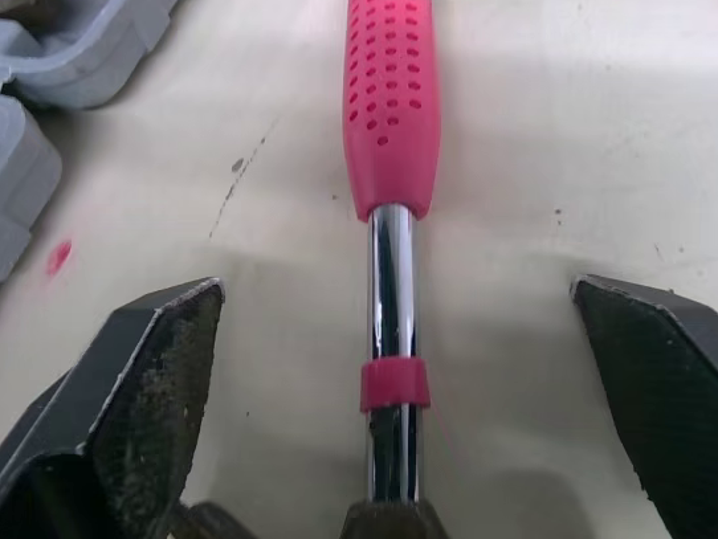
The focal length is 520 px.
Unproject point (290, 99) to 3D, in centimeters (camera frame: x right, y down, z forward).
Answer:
(-1.8, -4.5, 13.5)

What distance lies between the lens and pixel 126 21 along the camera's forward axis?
13.3cm

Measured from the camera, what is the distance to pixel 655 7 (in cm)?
13.0

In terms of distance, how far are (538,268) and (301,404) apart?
0.054 meters

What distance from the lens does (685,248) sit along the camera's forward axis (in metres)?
0.103

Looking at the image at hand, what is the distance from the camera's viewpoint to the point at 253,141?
131 millimetres

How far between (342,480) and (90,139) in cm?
11.1

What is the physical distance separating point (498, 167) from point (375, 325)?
50 mm

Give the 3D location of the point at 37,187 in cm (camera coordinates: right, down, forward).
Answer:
(-7.6, -1.9, 12.0)

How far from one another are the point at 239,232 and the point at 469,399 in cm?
6.3

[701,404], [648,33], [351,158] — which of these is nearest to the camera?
[701,404]

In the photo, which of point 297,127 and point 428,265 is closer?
point 428,265

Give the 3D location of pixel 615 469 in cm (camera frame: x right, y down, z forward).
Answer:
(4.3, 3.4, 8.8)

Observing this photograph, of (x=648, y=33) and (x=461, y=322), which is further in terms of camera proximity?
(x=648, y=33)

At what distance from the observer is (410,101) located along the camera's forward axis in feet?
0.339

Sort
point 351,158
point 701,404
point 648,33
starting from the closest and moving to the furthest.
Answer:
point 701,404 < point 351,158 < point 648,33

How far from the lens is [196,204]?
12.5 cm

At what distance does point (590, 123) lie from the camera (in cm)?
11.8

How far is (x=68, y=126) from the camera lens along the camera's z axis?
5.59 inches

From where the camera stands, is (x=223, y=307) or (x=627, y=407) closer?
(x=627, y=407)

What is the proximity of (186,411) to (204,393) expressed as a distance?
13mm

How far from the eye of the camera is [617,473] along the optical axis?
88mm

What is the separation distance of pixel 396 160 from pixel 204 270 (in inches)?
1.98
